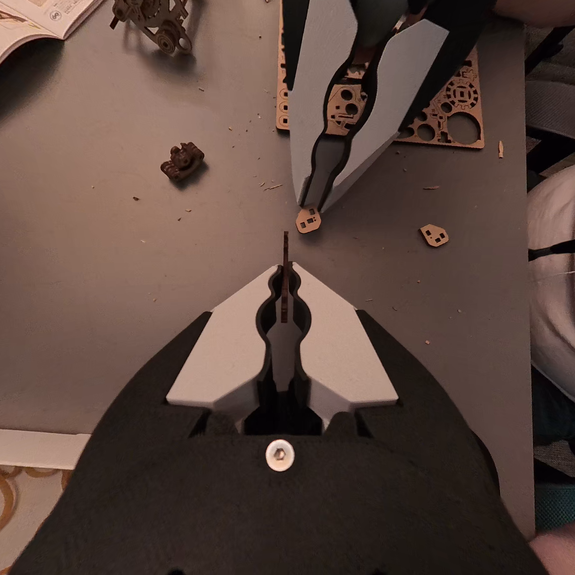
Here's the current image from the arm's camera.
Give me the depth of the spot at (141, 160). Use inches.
It's roughly 7.2 inches from the lens.
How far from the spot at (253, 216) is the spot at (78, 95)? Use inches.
Approximately 6.5 inches.
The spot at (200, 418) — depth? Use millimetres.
61 millimetres from the camera.
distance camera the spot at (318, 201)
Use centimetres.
Looks like 19.2 centimetres.
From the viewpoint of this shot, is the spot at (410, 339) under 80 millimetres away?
no
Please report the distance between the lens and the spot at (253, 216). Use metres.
Roughly 0.185 metres from the viewpoint.
